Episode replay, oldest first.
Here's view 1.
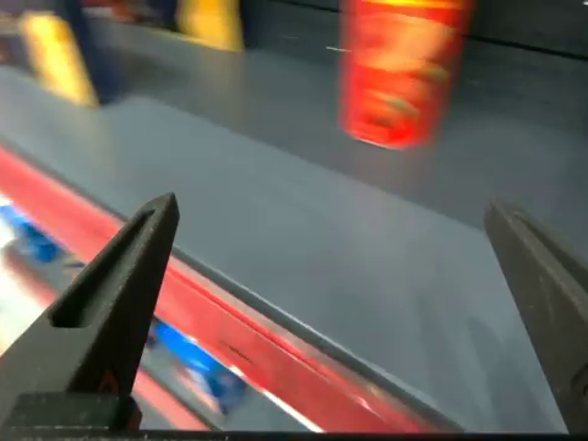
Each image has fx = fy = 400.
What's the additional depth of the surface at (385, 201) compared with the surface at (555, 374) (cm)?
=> 21.9 centimetres
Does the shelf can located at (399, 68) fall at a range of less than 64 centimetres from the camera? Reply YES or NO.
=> YES
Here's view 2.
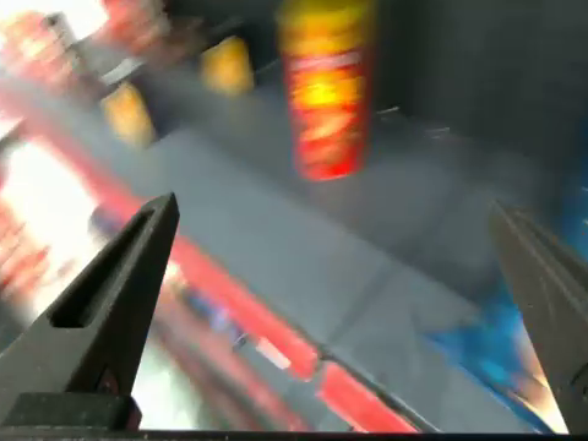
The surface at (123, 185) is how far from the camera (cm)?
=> 54.2 centimetres
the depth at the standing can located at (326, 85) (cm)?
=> 41.2 centimetres
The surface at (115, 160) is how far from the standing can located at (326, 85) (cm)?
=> 33.5 centimetres
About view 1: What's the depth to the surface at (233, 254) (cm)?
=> 27.7 centimetres
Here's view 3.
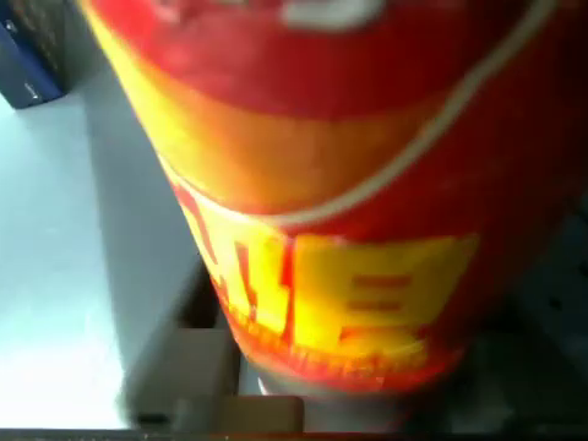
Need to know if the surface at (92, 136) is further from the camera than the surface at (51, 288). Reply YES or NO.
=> YES
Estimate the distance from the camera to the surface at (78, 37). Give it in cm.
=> 35.4 centimetres
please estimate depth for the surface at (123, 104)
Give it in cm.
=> 30.2 centimetres
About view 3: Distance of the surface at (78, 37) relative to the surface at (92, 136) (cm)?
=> 13.0 centimetres
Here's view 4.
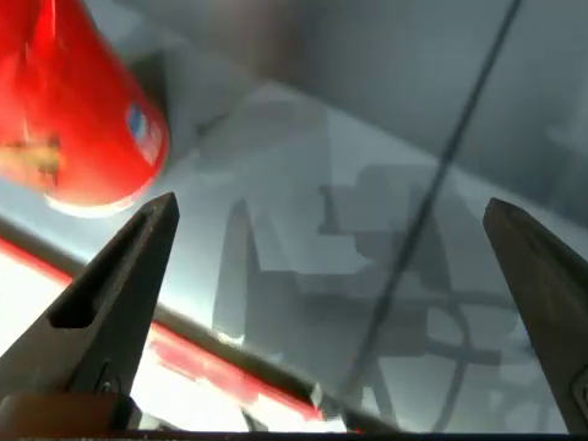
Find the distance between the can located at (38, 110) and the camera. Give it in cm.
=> 11.9 centimetres
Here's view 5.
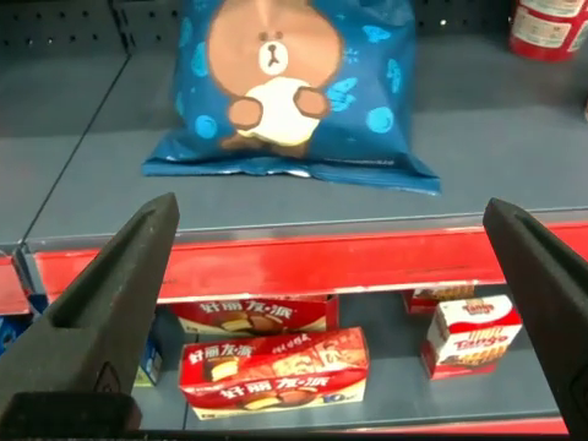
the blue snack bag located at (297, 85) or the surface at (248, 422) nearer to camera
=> The blue snack bag located at (297, 85)
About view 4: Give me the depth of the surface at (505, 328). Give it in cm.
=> 18.8 centimetres
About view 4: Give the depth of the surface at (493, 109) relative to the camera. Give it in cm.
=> 22.2 centimetres
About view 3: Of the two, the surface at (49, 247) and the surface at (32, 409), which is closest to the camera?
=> The surface at (32, 409)
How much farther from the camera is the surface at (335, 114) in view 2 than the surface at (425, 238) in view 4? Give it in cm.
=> 23.7 centimetres
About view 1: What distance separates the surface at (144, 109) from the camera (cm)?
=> 41.4 centimetres
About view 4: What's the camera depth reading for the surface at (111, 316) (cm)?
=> 8.1 centimetres
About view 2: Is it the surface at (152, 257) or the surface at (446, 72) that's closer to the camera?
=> The surface at (152, 257)
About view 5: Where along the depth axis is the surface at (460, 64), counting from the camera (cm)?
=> 40.3 centimetres
